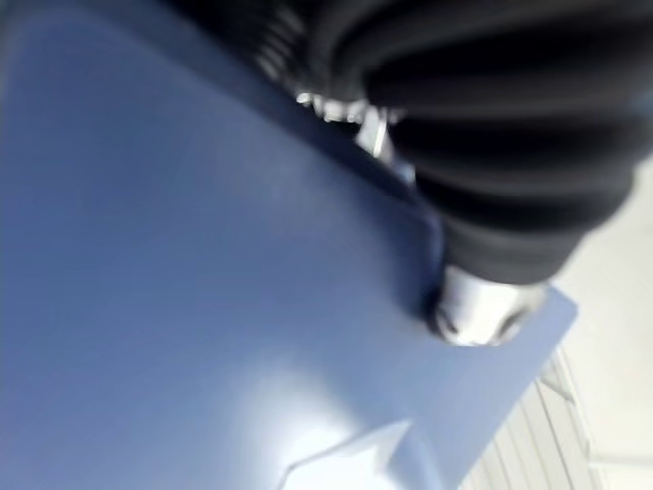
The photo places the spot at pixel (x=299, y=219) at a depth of 69mm.
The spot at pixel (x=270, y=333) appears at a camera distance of 72mm.
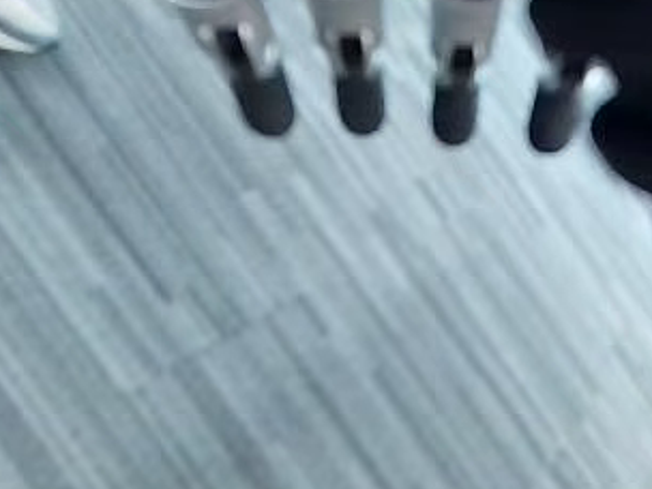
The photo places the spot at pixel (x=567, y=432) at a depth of 1134mm.
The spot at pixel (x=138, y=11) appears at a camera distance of 1031mm.
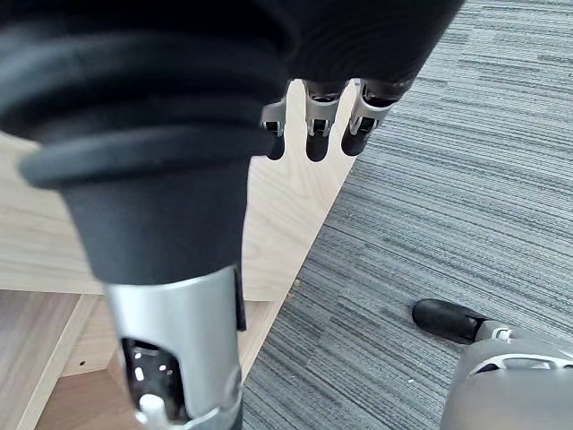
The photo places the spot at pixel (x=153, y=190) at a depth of 45mm.
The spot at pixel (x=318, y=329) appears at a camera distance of 608mm.
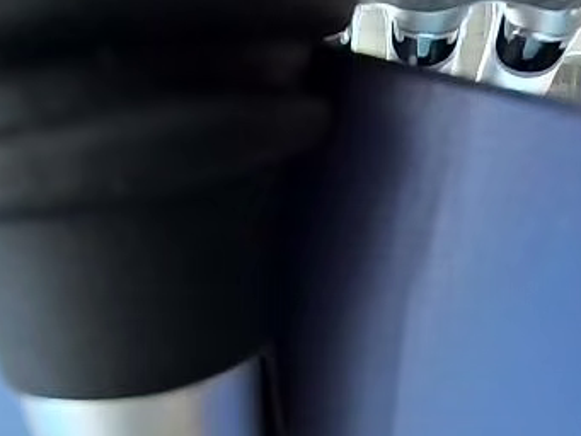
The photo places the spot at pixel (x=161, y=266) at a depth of 65mm.
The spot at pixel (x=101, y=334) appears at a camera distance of 68mm.
